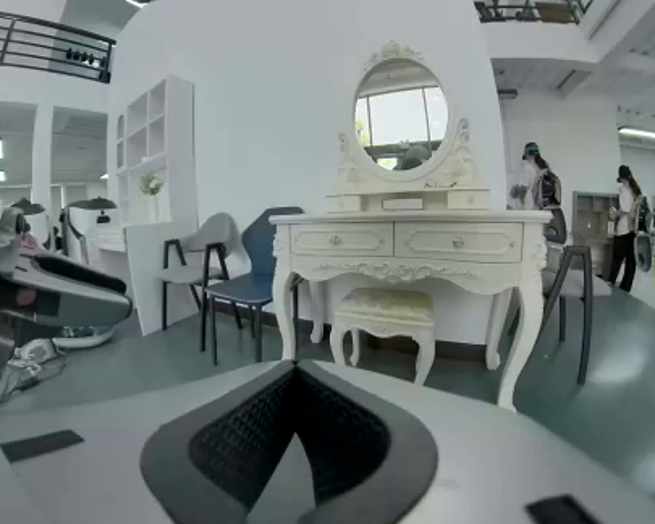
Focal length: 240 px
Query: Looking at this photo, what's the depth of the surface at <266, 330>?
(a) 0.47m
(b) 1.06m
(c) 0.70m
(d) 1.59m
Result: (d)
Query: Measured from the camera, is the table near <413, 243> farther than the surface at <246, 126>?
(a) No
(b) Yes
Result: (a)
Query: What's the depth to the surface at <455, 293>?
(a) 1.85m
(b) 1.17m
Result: (b)
